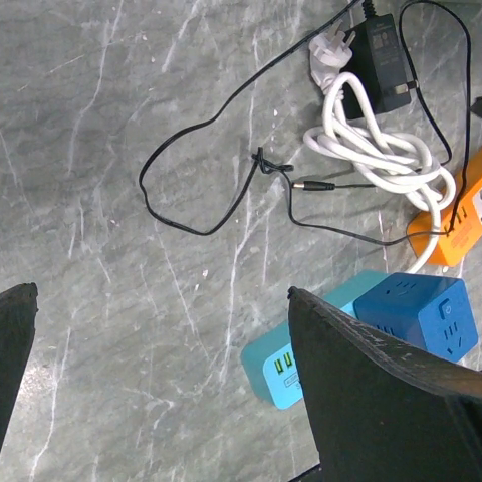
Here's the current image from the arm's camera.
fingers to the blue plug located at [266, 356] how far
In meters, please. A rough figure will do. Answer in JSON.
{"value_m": 0.21}
